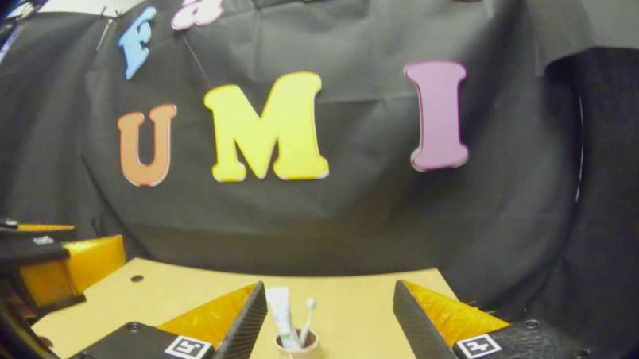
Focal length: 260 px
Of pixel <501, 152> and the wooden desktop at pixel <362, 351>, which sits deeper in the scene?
Pixel <501, 152> lies farther out.
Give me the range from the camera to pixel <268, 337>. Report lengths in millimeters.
Pixel <268, 337> sits about 469 mm away.
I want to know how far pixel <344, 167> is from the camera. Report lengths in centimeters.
Close to 72.7 cm.
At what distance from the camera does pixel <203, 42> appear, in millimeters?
Looks like 755 mm.
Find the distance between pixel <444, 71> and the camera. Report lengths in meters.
It's about 0.617 m away.
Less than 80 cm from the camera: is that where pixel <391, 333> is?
yep
